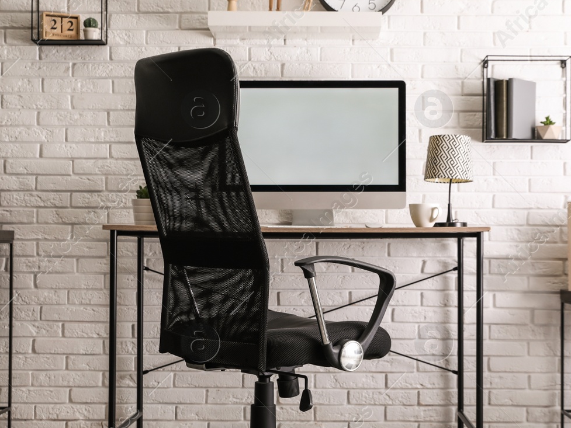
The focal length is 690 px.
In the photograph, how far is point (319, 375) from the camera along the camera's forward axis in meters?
2.72

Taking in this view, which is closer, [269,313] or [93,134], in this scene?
[269,313]

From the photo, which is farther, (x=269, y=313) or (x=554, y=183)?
(x=554, y=183)

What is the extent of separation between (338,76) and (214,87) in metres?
1.17

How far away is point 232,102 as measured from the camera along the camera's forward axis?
5.46 feet

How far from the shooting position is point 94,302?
2.78 metres

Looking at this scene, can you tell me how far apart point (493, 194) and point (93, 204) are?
1.60m

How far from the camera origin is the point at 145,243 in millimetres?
2768

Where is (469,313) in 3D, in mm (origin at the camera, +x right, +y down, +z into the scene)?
(730, 394, 2685)

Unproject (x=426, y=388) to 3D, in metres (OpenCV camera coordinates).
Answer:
(0.56, 0.69, 2.69)

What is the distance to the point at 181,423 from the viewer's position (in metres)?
2.72

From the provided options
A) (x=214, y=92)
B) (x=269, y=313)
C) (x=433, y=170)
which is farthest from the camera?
(x=433, y=170)

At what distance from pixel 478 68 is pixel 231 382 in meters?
1.60

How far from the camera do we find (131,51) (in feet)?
9.22

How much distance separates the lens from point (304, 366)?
9.22 feet

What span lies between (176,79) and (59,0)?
1371 millimetres

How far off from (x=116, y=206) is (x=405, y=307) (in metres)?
1.22

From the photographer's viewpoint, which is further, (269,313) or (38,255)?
(38,255)

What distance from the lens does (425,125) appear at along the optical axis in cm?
273

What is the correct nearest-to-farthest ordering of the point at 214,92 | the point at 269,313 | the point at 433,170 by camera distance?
1. the point at 214,92
2. the point at 269,313
3. the point at 433,170

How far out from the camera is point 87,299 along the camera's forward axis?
2778 millimetres

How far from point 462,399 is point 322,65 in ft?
4.67

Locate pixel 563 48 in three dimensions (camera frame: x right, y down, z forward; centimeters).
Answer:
(112, -66, 272)
